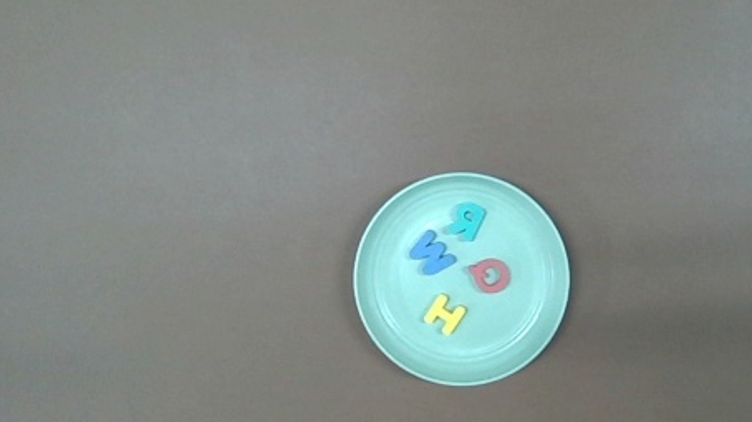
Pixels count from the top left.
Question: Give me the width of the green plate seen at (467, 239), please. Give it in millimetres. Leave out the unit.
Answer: 200

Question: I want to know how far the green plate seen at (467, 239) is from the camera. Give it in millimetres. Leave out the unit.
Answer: 612

